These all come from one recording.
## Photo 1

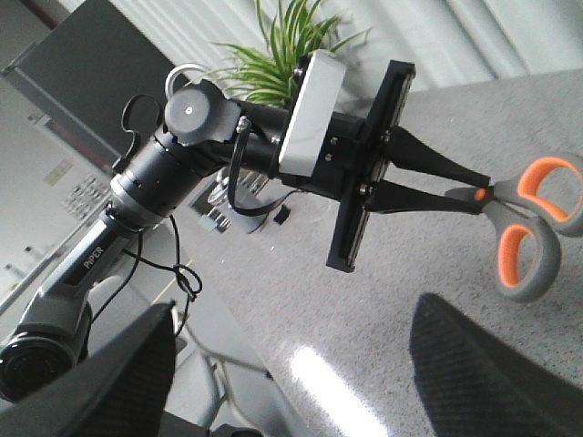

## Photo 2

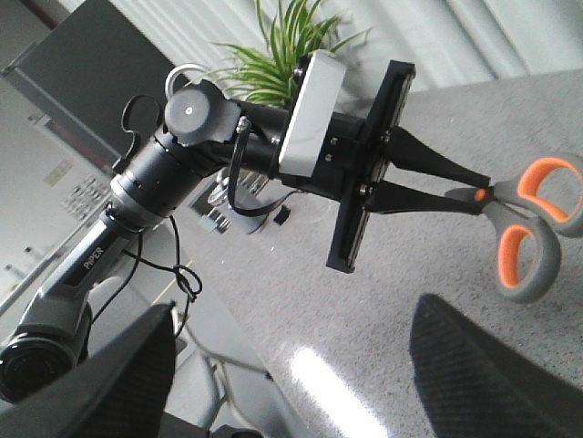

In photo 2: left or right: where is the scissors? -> right
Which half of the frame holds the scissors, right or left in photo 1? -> right
